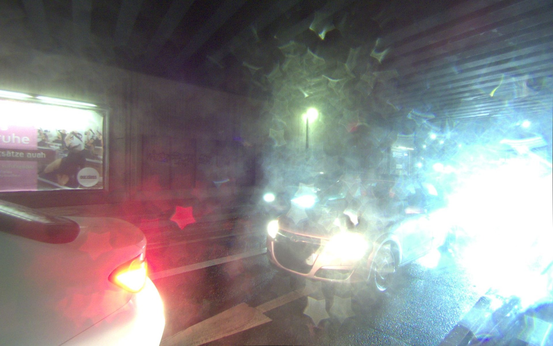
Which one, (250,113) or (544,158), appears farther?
(544,158)

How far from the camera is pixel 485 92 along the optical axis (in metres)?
14.2

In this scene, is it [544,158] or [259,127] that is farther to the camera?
[544,158]

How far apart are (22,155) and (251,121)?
28.2ft

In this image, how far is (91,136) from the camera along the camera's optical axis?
9.37 metres

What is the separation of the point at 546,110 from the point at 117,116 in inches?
943

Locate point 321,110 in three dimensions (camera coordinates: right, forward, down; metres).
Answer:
(3.26, 19.10, -3.79)

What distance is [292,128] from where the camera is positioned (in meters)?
15.8

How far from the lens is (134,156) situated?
409 inches

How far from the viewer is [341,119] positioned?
1891cm

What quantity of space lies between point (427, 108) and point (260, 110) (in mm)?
10845

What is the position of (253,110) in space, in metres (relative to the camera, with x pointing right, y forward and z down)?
(-0.93, 13.96, -2.79)

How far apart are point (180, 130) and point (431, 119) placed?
18.9m

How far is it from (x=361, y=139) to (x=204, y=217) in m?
15.4

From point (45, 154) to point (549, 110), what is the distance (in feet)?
84.9

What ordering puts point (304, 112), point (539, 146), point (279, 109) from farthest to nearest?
point (539, 146), point (304, 112), point (279, 109)

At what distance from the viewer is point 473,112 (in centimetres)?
1884

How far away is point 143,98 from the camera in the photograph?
1053 centimetres

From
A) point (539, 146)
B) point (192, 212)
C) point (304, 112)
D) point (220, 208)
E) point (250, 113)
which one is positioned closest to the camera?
point (192, 212)

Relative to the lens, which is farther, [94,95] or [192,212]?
[94,95]

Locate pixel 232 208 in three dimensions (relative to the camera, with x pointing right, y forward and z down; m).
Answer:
(-1.37, 9.66, 1.24)

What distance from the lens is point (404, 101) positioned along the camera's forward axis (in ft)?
53.7

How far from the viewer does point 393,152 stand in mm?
23736
